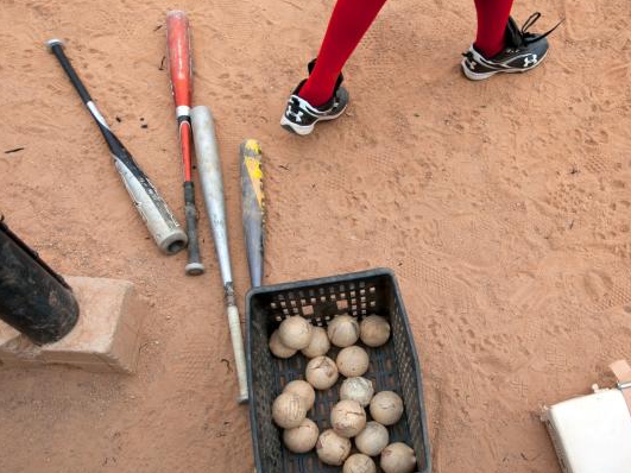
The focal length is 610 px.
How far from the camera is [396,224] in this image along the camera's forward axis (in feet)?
9.33

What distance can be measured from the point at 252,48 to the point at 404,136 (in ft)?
3.26

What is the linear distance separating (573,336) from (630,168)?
3.20ft

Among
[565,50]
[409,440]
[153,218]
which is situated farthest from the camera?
[565,50]

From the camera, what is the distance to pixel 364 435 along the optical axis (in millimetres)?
2214

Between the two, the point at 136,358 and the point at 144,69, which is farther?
the point at 144,69

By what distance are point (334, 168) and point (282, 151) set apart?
0.28 m

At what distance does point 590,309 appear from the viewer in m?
2.59

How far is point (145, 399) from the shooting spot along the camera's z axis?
2.52 m

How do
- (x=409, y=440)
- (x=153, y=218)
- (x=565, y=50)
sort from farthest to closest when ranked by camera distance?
(x=565, y=50)
(x=153, y=218)
(x=409, y=440)

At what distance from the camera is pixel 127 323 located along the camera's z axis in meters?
2.50

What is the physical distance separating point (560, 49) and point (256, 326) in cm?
231

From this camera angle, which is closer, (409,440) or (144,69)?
(409,440)

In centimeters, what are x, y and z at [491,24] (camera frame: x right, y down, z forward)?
(83, -99, 281)

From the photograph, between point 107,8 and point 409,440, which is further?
point 107,8

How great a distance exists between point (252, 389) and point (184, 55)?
1.91 metres

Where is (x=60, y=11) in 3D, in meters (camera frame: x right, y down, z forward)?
(-1.39, -1.23, 3.55)

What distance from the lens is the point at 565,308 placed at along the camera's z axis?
259cm

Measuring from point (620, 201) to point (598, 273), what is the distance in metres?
0.43

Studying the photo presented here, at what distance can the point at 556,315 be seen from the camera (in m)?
2.58

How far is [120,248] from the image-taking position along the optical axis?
9.37ft

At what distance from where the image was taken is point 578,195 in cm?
285

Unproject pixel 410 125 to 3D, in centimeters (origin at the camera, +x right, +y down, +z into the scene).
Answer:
(49, -57, 310)
